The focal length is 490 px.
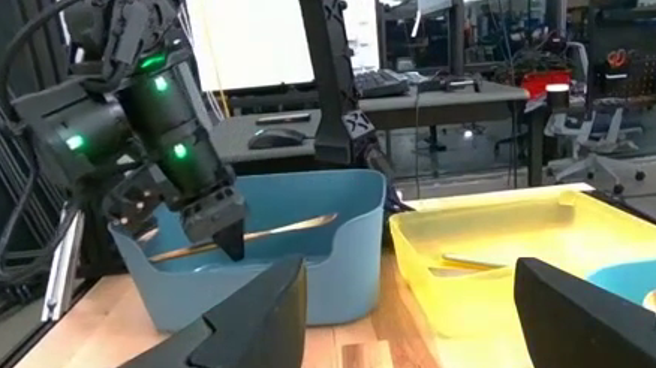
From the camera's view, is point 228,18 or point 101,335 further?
point 228,18

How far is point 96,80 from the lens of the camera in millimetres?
400

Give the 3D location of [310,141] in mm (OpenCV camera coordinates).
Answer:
(-34, -91, 1054)

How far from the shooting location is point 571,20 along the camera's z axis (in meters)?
3.46

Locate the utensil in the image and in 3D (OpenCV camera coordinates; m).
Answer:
(283, 229), at (-0.053, 0.057, 0.612)

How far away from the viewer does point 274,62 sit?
3.04 metres

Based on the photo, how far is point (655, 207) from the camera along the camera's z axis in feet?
9.20

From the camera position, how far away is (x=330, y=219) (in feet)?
1.99

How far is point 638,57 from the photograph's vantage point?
2.00 meters

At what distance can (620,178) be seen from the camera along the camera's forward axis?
10.702 feet

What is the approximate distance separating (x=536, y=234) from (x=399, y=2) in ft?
10.22

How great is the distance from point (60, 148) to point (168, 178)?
0.298 ft

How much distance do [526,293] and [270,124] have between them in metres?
1.26

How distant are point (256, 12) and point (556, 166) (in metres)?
2.32

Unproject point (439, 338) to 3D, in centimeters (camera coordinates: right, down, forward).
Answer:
(10.6, 14.7, 44.9)

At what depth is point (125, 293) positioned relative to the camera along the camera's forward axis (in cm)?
62.4

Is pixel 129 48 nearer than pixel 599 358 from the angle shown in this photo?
No

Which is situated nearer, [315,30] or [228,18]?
[315,30]
